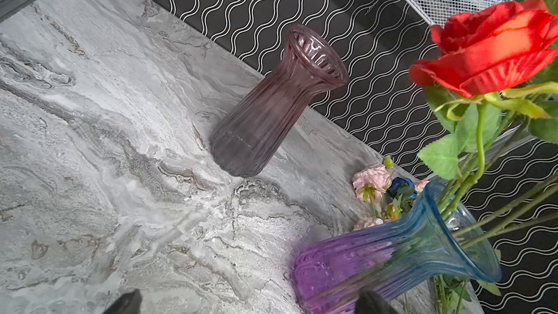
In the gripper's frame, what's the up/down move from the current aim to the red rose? Up: 0.072 meters.
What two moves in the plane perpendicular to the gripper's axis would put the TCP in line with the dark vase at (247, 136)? Left: 0.006 meters / down: 0.060 meters.
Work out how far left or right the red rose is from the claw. Right: 0.155 meters.
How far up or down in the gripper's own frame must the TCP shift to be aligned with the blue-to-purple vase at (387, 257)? Down: 0.135 meters.
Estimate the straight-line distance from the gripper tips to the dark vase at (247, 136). 0.307 meters.
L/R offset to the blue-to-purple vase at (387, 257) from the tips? Right: 0.149 meters.
